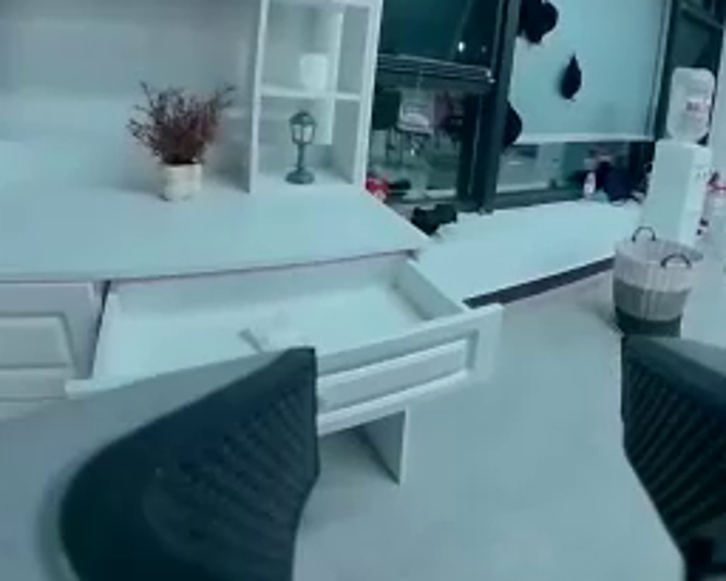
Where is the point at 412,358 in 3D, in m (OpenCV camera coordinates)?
(0.070, 0.100, 0.647)

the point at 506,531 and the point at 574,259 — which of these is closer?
the point at 506,531

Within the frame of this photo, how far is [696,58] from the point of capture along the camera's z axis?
2.435m

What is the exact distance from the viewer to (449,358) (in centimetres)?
68.2

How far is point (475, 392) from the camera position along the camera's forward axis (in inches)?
61.21

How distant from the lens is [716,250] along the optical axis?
8.289ft

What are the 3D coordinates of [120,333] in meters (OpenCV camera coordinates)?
(-0.379, 0.082, 0.684)

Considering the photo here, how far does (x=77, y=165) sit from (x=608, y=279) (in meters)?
2.500

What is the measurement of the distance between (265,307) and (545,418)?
3.443 feet

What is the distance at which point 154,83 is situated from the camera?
1.047 m

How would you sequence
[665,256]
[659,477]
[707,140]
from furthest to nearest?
[707,140] > [665,256] > [659,477]

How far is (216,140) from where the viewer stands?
3.833 feet

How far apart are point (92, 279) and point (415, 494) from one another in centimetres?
95.2

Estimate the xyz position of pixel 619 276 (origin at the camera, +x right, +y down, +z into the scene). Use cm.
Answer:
(114.3, -0.7, 175.3)

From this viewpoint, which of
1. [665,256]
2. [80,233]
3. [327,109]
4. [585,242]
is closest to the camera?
[80,233]

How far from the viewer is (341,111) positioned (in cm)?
117.4

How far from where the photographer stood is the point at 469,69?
1.738 meters

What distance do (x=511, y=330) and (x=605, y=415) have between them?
1.950ft

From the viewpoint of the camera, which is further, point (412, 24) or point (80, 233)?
point (412, 24)

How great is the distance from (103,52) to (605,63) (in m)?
2.621

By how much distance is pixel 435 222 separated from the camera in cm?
182.5

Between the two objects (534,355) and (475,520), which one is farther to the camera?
(534,355)

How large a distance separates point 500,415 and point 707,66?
346.2cm
